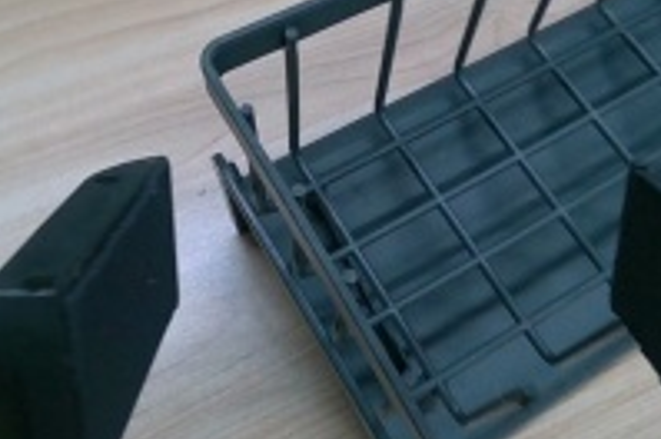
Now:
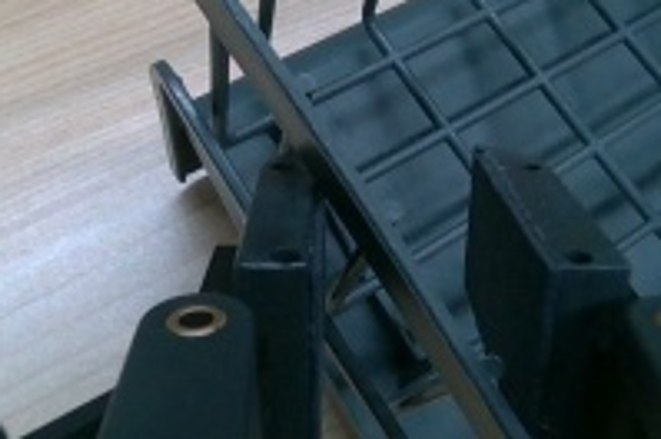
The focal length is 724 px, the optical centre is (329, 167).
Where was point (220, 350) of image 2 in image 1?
on the gripper
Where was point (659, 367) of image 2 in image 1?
on the gripper
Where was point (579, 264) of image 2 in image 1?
on the gripper
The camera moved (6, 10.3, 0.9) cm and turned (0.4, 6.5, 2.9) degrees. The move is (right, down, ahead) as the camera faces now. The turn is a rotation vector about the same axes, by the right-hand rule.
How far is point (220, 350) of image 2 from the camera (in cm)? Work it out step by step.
Same point in image 1: it moves with the camera, so can't triangulate
Estimated depth ≈ 6.5 cm
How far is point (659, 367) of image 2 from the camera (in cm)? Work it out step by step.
Same point in image 1: it moves with the camera, so can't triangulate
Estimated depth ≈ 6.1 cm
